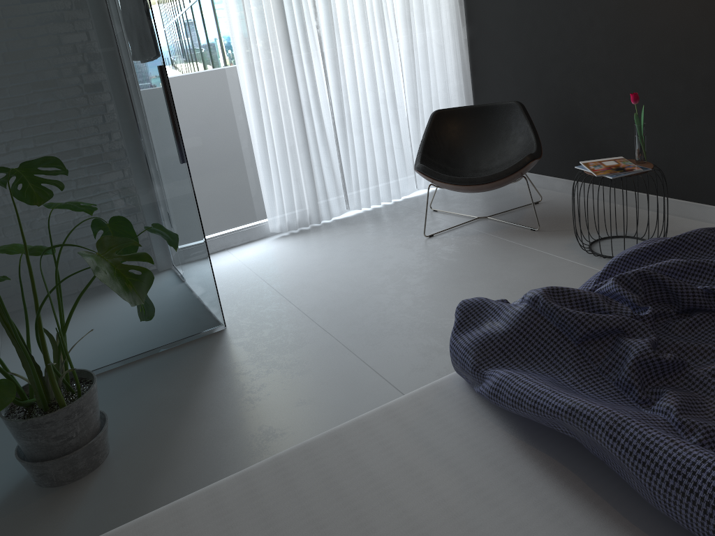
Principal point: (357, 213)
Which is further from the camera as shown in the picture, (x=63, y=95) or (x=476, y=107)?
(x=476, y=107)

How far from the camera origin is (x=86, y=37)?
2.50m

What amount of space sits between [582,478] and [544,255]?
2.23 metres

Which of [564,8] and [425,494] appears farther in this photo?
[564,8]

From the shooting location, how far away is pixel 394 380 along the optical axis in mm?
2356

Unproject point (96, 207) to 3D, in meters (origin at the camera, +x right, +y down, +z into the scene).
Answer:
(-1.04, -0.02, 2.45)

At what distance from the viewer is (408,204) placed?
15.0 feet

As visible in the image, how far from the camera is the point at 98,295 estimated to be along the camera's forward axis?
2.71 m

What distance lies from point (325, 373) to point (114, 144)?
1310 millimetres

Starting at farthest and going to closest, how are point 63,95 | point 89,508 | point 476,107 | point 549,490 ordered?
point 476,107 > point 63,95 > point 89,508 > point 549,490

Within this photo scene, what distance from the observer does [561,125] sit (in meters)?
4.13

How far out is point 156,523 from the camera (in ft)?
3.96

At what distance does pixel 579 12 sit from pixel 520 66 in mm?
628

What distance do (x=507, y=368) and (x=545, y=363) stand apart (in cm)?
8

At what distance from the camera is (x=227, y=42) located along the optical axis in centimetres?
401

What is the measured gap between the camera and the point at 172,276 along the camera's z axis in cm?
285

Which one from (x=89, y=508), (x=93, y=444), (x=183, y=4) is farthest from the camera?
(x=183, y=4)

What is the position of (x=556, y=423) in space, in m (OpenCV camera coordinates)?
(0.37, 0.40, 1.16)

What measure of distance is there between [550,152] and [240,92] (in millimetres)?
2161

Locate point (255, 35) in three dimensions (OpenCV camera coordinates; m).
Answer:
(-0.65, -1.13, 3.94)

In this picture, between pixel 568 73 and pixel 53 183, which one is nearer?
pixel 53 183

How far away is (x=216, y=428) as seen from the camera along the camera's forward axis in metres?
2.23

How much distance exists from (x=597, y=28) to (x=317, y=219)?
7.17ft
